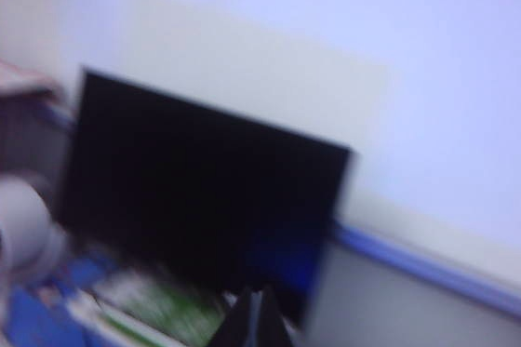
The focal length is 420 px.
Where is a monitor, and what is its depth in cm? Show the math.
Position in the image: (202, 191)
Edges: (171, 273), (220, 111)
Size in the image = √((220 - 171)² + (273 - 111)²) = 169 px
True size ≈ 30.2 cm
Distance = focal length × true size / size in the image = 420 × 30.2 / 169 = 75.1 cm
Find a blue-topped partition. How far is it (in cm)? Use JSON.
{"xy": [448, 274], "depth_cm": 66.8}
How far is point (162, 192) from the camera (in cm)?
73.1
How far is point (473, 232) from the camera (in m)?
0.676
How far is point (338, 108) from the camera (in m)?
0.733
